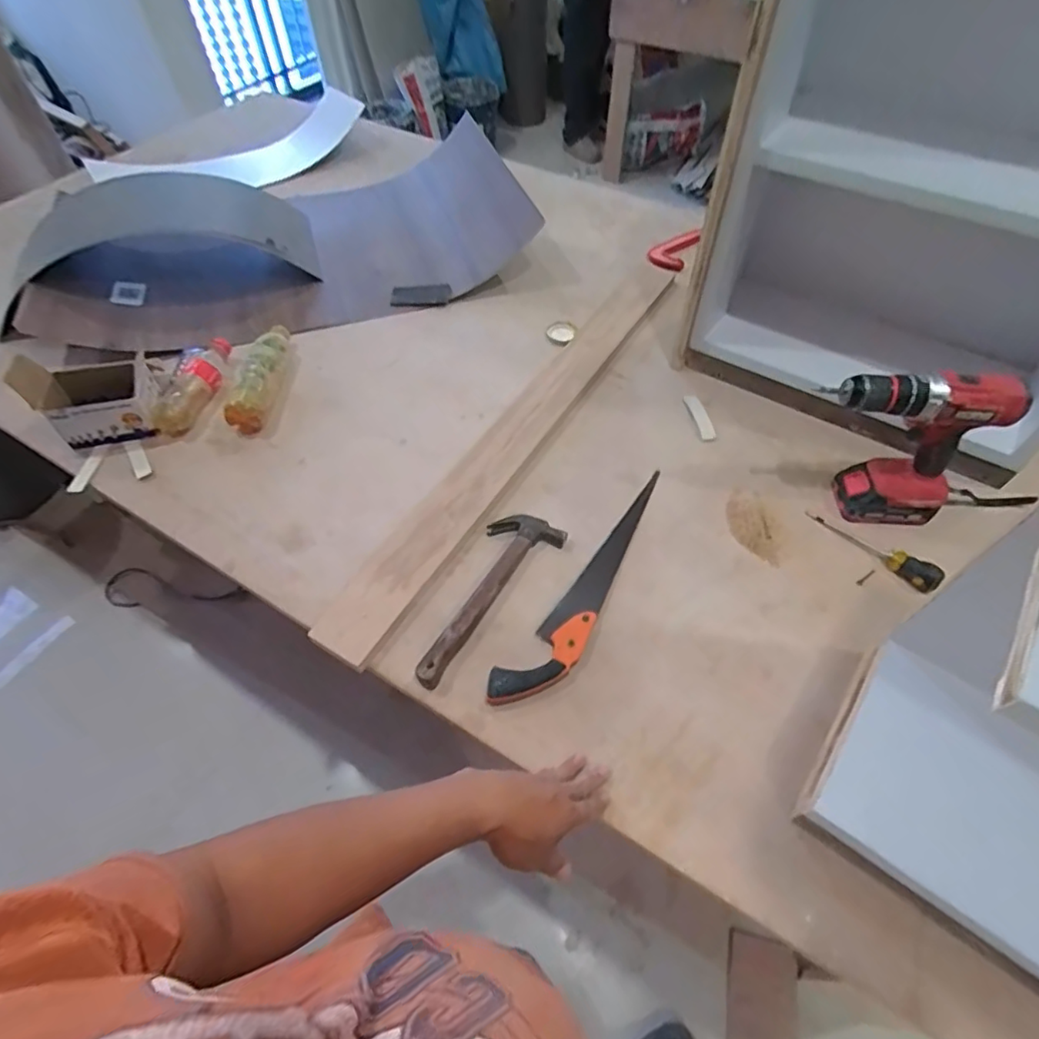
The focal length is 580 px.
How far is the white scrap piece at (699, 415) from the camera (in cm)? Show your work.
Opposite edges: (689, 395), (711, 441)
True size across the view ≈ 7.9 cm
Size in the image = √((711 − 689)² + (441 − 395)²) = 51 px
Depth = focal length × true size / size in the image = 580 × 7.9 / 51 = 89.8 cm
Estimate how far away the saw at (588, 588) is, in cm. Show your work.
Opposite edges: (659, 472), (487, 683)
True size across the view ≈ 33.6 cm
Size in the image = √((659 − 487)² + (683 − 472)²) = 272 px
Depth = focal length × true size / size in the image = 580 × 33.6 / 272 = 71.6 cm
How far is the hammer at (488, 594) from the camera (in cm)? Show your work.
Opposite edges: (549, 524), (414, 673)
True size across the view ≈ 25.0 cm
Size in the image = √((549 − 414)² + (673 − 524)²) = 201 px
Depth = focal length × true size / size in the image = 580 × 25.0 / 201 = 72.1 cm
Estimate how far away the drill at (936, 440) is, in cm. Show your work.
Opposite edges: (820, 392), (1029, 392)
True size across the view ≈ 25.9 cm
Size in the image = 1029 − 820 = 209 px
Depth = focal length × true size / size in the image = 580 × 25.9 / 209 = 71.9 cm
